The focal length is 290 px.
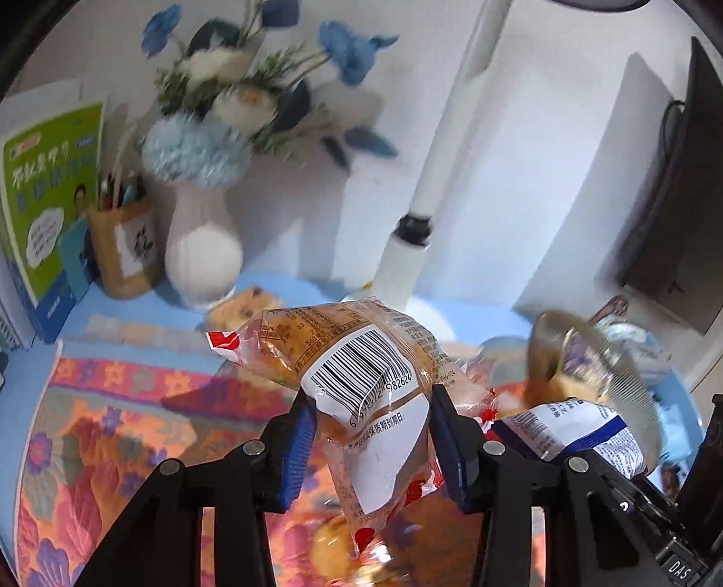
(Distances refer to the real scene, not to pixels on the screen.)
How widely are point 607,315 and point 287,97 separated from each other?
0.640m

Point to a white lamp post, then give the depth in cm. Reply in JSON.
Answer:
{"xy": [414, 228], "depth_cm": 29.7}

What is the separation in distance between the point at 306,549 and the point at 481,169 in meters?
0.427

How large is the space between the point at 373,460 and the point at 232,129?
9.39 inches

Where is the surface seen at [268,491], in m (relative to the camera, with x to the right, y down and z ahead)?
(-0.024, 0.049, 0.059)

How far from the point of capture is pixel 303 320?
11.6cm

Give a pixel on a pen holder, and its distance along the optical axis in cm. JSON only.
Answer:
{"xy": [124, 247], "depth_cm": 25.3}

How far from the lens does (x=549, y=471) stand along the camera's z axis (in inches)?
2.27

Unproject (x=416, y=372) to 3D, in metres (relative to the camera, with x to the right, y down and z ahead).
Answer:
(0.020, 0.029, 0.104)

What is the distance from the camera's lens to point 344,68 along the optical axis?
0.572ft

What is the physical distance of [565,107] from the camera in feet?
0.860

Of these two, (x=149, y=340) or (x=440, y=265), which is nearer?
(x=149, y=340)

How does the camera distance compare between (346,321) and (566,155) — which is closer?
(346,321)

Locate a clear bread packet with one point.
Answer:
[366,385]

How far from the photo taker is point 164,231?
0.322m

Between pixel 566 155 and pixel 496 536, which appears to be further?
pixel 566 155

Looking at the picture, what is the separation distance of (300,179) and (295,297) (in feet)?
0.484

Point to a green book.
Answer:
(48, 195)

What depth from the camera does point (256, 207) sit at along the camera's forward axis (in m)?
0.335

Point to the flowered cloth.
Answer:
[105,432]

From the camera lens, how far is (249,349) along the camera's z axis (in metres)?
0.111

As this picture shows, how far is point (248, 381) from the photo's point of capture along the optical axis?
0.783 ft
